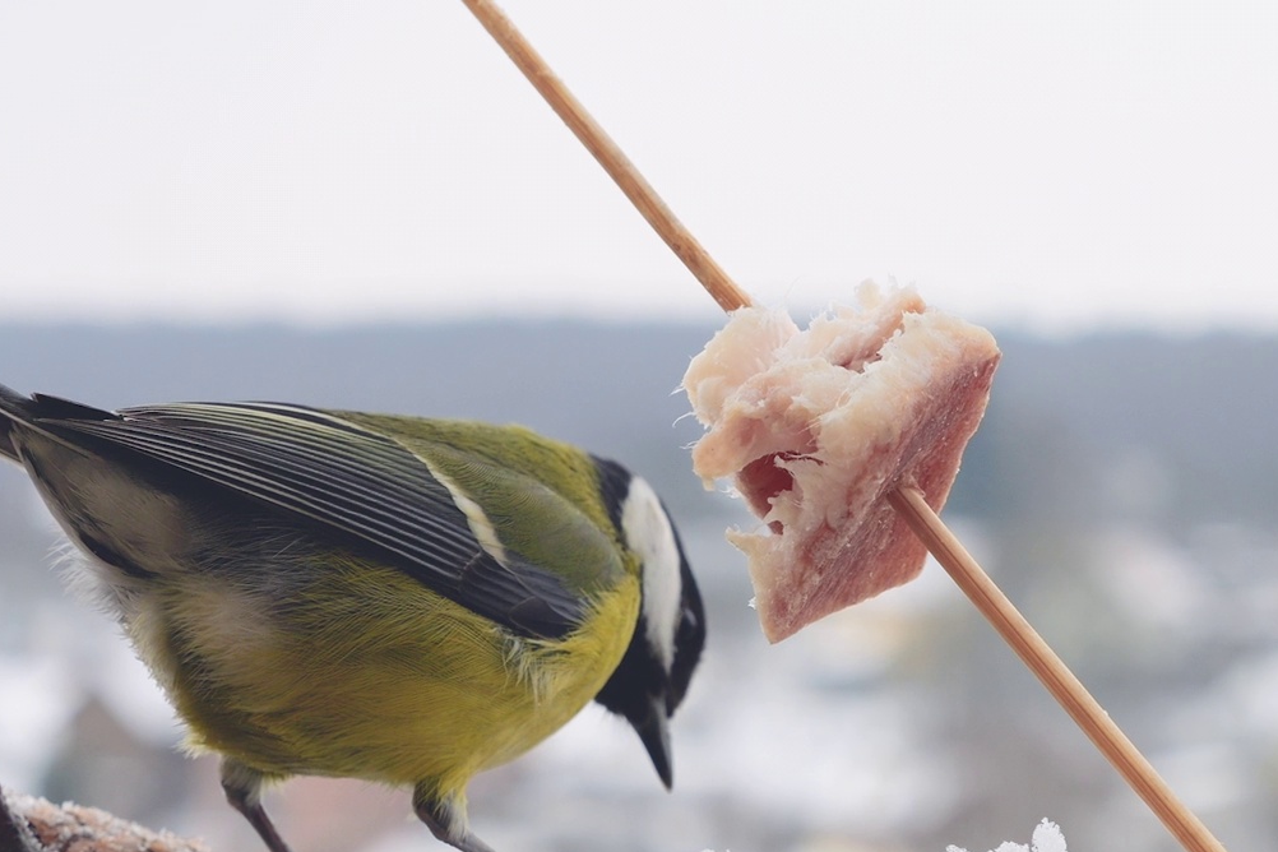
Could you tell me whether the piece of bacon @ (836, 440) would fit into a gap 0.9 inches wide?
no
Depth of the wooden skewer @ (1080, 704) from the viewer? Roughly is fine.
Its depth is about 8 inches.
